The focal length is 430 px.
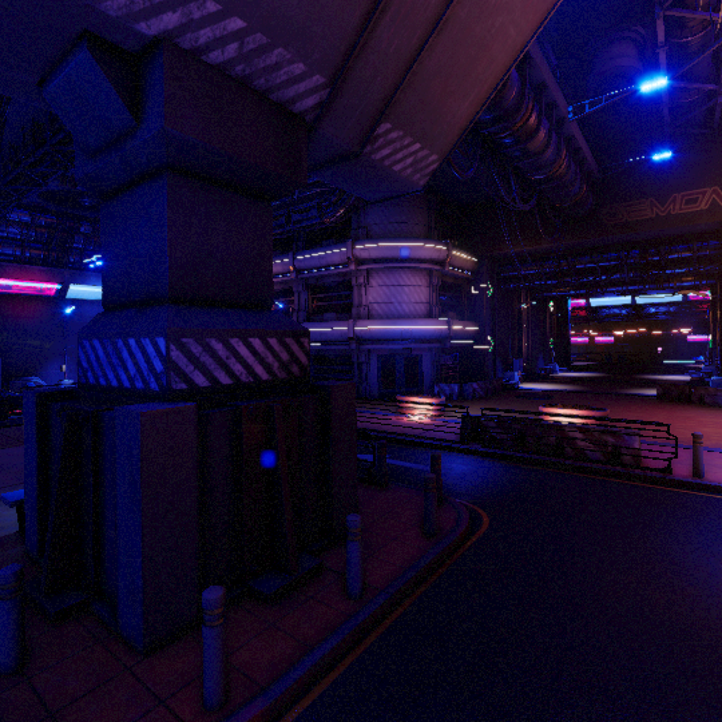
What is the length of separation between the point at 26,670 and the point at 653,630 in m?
7.24

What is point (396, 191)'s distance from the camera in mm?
11225

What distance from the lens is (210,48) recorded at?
5.70 metres

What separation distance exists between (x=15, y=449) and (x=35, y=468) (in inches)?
383

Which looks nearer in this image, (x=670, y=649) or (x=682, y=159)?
(x=670, y=649)

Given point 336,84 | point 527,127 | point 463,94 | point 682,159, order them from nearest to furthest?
point 336,84 < point 463,94 < point 527,127 < point 682,159

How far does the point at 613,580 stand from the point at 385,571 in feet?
11.1

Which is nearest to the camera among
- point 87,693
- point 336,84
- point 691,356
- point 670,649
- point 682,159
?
point 87,693

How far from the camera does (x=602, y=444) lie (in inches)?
472

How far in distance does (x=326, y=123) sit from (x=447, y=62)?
294 cm

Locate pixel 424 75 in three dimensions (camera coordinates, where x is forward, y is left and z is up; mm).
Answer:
(8328, -1255, 5733)

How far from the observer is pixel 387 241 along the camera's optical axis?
24.0m

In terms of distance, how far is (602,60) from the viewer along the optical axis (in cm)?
2276

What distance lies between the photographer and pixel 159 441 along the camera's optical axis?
488 centimetres

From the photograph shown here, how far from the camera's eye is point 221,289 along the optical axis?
6.58 metres

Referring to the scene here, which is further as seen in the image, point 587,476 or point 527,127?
point 527,127

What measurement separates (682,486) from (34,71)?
1514 centimetres

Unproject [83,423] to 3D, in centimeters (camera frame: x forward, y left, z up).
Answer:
(564, 372, -81)

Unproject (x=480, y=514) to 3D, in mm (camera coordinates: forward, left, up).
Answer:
(9173, -2466, -3148)

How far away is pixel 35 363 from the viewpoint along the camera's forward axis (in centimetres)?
2871

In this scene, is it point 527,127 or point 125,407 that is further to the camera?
point 527,127

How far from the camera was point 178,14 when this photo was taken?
519cm

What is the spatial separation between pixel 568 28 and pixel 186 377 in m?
26.3
